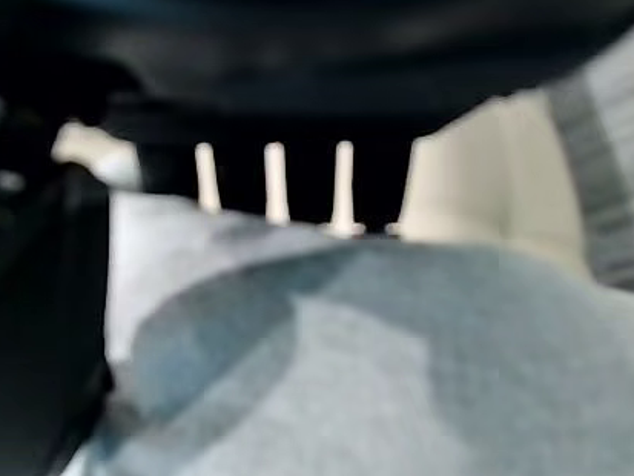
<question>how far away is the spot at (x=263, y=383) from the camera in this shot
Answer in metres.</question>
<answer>approx. 0.118 m</answer>
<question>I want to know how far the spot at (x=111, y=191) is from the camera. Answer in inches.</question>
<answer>approx. 3.8 in</answer>
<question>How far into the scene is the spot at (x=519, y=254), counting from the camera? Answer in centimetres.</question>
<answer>approx. 14.8 cm</answer>
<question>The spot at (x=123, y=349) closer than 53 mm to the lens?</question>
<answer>no</answer>
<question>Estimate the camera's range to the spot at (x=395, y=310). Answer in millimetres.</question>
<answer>approx. 127 mm</answer>
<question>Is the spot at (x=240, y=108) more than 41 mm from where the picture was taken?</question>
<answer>yes</answer>
